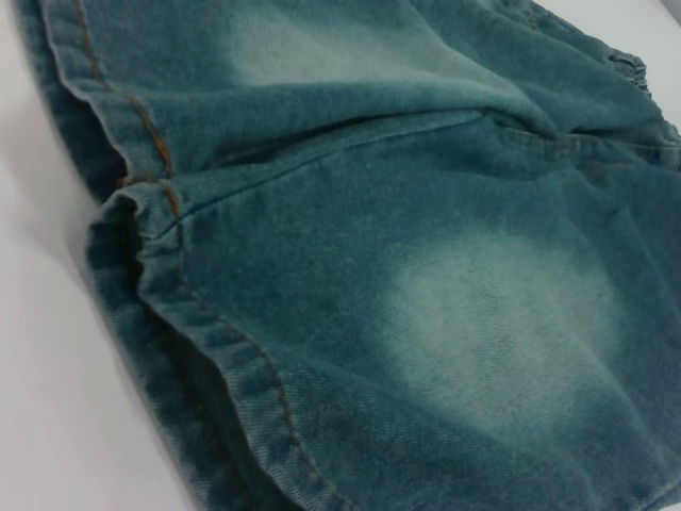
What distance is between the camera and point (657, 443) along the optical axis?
0.31m

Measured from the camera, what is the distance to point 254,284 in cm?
23.5

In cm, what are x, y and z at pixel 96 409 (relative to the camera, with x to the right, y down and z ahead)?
(-6.7, 4.3, 18.5)

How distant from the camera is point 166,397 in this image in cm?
19.6

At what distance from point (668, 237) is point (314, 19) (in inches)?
10.54

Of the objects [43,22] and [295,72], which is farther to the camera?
[295,72]

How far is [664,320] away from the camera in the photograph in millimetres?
372

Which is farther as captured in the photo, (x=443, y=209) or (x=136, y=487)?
(x=443, y=209)

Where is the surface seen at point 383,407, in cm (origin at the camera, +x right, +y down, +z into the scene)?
(1.6, 4.9, 21.4)

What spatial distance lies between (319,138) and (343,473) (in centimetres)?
13.7

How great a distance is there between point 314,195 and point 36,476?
14.7 cm

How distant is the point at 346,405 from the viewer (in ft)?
0.68

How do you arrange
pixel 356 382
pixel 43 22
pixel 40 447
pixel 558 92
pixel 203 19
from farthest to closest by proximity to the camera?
1. pixel 558 92
2. pixel 203 19
3. pixel 43 22
4. pixel 356 382
5. pixel 40 447

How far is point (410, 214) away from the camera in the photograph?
0.994ft

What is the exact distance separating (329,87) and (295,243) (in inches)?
2.73

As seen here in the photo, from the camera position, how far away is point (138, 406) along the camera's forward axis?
7.57 inches

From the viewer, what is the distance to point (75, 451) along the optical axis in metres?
0.18
